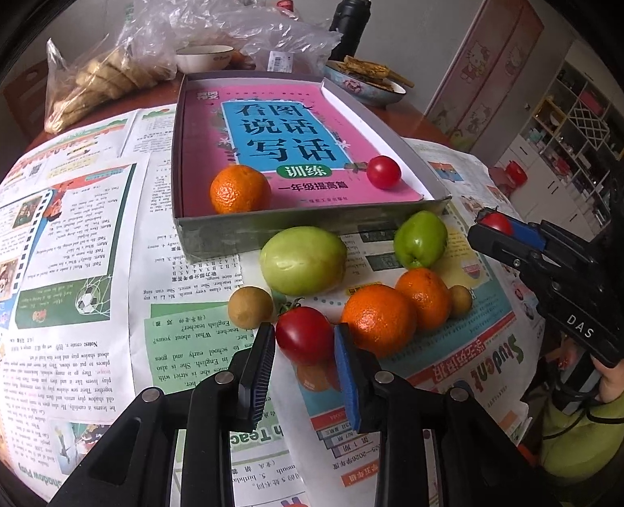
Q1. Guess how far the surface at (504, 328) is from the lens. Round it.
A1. Somewhere near 19cm.

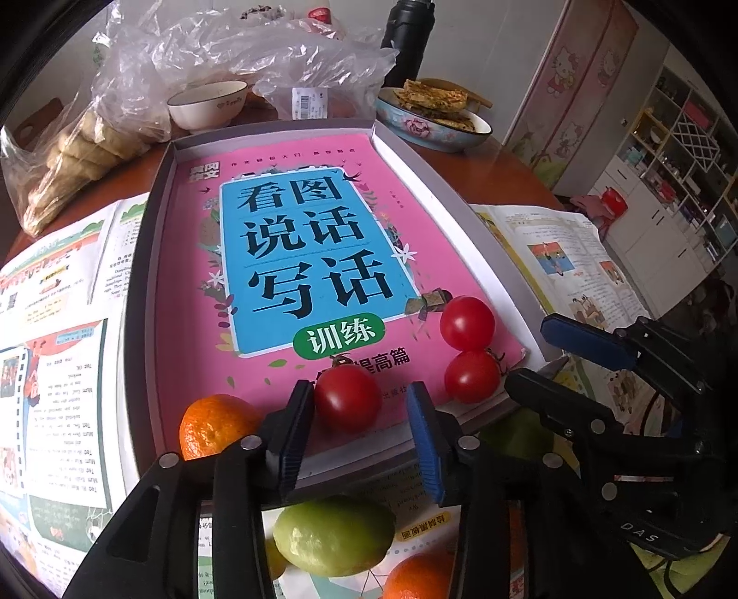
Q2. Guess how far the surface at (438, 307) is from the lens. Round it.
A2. Somewhere near 18cm.

